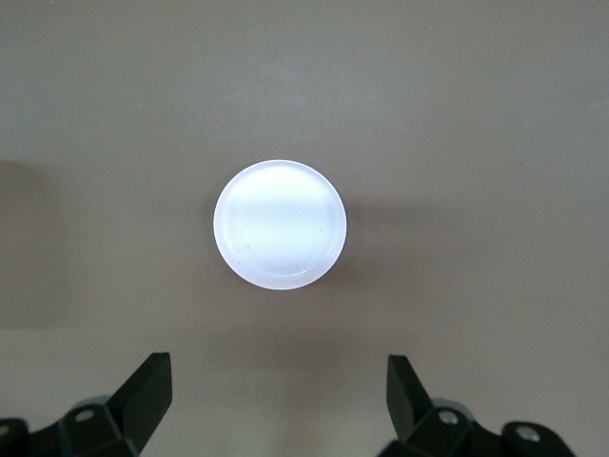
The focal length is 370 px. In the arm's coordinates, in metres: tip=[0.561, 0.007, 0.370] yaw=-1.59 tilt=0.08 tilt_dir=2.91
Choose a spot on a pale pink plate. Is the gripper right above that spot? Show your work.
Pale pink plate: pixel (280, 223)
Where the gripper would land: (300, 222)
Gap right in the picture ≈ -0.030 m
Gap up in the picture ≈ -0.002 m
Picture right, in the arm's axes = (cos(yaw), sin(yaw)) = (cos(-1.59), sin(-1.59)) = (-0.019, -1.000)
Picture up, in the arm's axes = (-sin(yaw), cos(yaw)) = (1.000, -0.019)
Move = gap right × picture right + gap up × picture up = -0.030 × (-0.019, -1.000) + (-0.002) × (1.000, -0.019) = (-0.001, 0.030) m
New position = tip + move = (0.561, 0.007) + (-0.001, 0.030) = (0.560, 0.037) m
Distance to move = √((-0.001)² + 0.030²) = 0.030 m
Lined up (within 0.02 m)? 0.030 ≥ 0.02, so no
